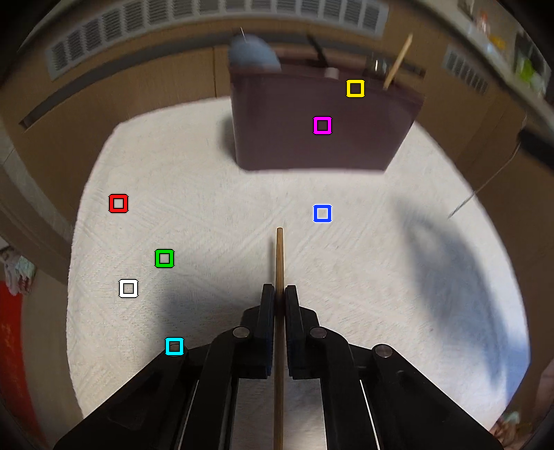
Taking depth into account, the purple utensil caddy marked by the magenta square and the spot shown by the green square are seventeen centimetres apart.
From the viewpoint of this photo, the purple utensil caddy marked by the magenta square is sixteen centimetres away.
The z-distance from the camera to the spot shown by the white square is thirteen centimetres.
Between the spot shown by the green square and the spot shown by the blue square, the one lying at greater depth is the spot shown by the blue square.
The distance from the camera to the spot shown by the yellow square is thirteen centimetres.
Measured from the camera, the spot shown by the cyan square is seven centimetres away.
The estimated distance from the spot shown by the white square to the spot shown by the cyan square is ten centimetres.
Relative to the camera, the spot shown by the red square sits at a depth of seventeen centimetres.
